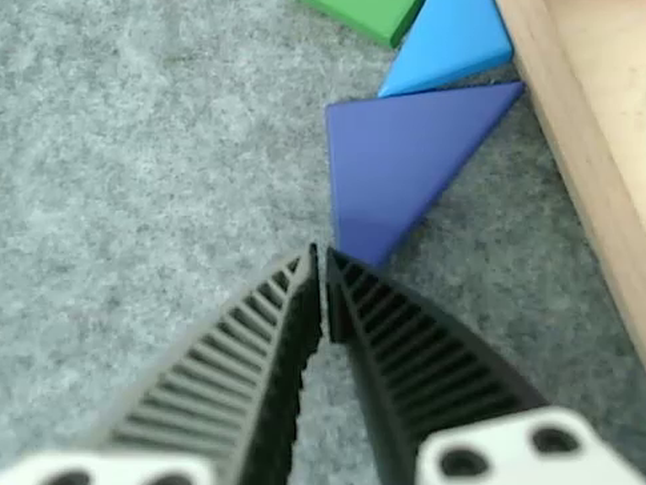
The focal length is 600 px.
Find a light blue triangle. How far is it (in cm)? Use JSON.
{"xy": [458, 39], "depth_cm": 14.3}
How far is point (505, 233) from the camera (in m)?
0.140
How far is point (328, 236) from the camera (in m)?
0.146
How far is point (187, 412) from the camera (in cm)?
8.5
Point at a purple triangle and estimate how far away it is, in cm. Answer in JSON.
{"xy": [398, 149], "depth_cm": 13.9}
